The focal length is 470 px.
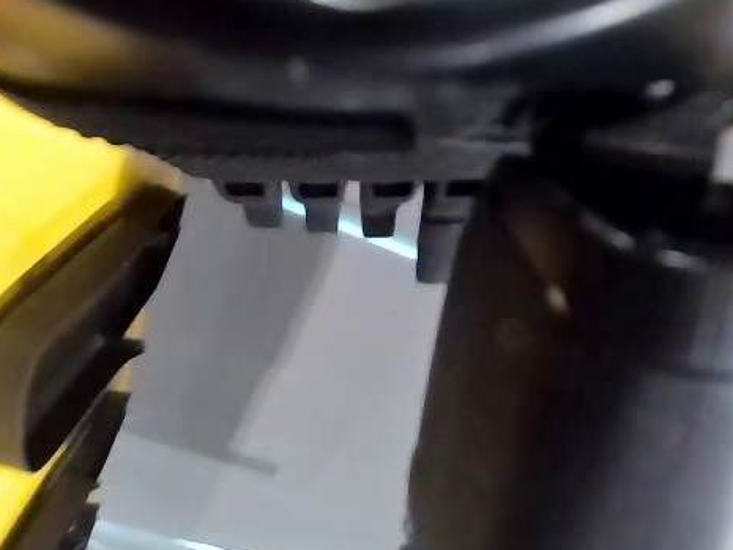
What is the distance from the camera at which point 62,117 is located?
5.7 cm

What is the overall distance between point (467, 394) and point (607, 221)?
2.7 cm

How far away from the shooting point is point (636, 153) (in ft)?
0.171

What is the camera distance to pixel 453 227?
12.8cm

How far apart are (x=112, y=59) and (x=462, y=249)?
0.152 ft

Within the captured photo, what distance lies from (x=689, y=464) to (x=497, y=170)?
0.119 ft

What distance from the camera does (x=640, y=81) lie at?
0.052m

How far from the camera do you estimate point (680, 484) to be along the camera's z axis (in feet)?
0.155

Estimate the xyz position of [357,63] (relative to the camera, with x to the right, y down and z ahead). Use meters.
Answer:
(-0.001, -0.022, 0.049)

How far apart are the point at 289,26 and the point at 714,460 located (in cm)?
5.9

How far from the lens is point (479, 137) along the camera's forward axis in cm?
5.8

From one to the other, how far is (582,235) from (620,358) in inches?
0.48

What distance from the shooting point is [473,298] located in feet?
0.196

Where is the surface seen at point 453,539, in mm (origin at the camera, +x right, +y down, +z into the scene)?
(11, 35, 63)

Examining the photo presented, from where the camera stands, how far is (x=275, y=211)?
0.459ft

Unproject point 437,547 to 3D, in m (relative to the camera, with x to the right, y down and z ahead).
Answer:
(0.010, 0.038, 0.066)

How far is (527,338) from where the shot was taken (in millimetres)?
52

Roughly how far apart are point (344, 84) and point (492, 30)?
16mm
